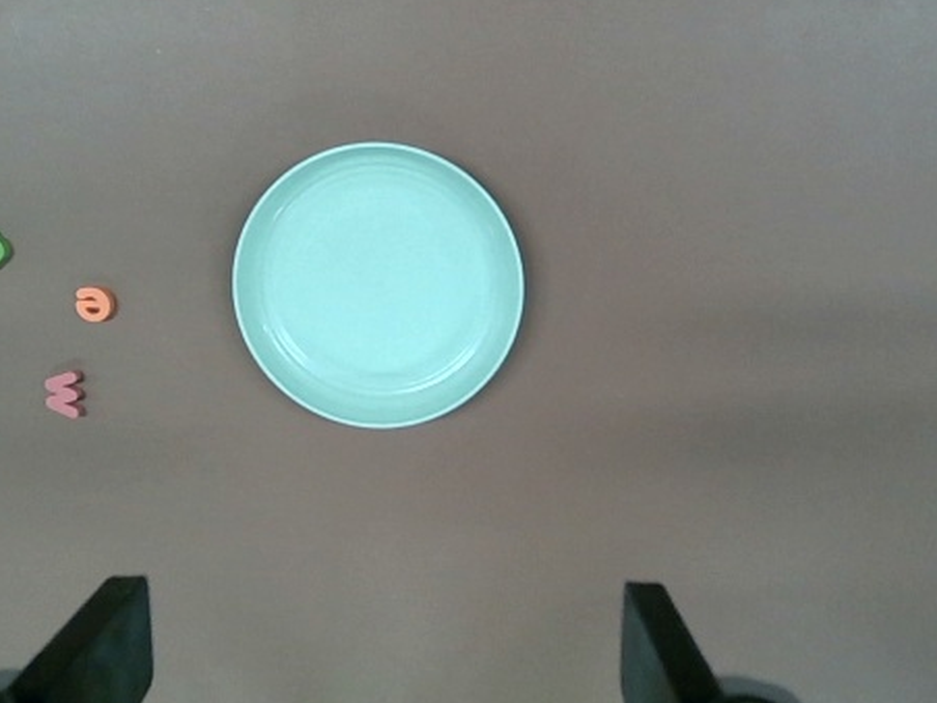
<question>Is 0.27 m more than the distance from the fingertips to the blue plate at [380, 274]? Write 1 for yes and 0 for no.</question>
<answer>0</answer>
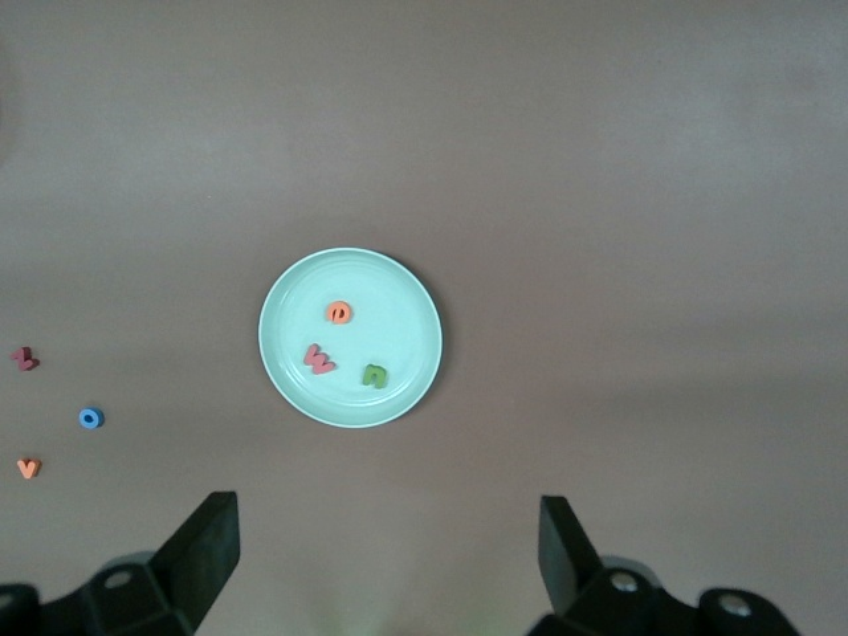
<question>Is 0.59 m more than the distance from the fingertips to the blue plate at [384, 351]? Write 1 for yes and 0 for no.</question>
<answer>1</answer>
